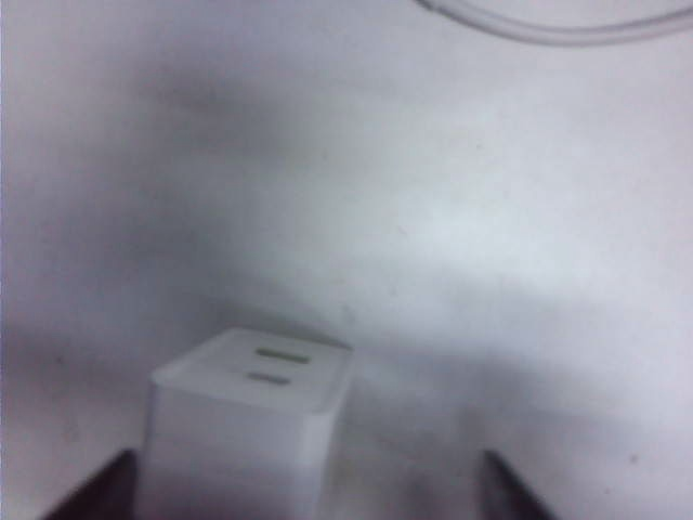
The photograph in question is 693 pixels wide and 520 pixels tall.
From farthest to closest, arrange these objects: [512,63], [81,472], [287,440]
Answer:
[81,472] > [512,63] > [287,440]

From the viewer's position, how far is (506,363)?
12.1 cm

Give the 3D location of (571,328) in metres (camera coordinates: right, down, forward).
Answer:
(0.052, 0.016, 0.119)

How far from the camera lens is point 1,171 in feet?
0.427

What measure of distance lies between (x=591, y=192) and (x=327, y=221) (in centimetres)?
6.3

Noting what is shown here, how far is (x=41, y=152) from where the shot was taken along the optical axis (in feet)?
0.422

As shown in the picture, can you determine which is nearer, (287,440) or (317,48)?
(287,440)

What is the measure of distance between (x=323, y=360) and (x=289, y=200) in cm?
4.0

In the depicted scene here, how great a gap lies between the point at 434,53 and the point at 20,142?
0.356 feet

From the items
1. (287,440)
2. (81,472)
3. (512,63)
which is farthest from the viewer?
(81,472)

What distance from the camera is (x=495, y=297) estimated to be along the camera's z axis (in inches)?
4.73

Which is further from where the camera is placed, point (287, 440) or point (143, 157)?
point (143, 157)

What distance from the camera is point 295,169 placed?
122 mm

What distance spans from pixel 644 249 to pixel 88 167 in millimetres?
139

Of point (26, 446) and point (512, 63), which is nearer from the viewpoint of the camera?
point (512, 63)

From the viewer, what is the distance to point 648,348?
0.387 feet

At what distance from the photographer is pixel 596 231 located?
0.116 meters

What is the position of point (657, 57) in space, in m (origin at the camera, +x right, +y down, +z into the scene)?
(0.068, -0.046, 0.112)

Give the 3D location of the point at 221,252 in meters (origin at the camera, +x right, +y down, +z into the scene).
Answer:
(-0.034, -0.002, 0.126)

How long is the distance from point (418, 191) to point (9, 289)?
4.42 inches

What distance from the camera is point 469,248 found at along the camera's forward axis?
0.120m

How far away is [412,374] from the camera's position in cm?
12.4

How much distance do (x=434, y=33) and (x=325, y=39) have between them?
0.026 metres
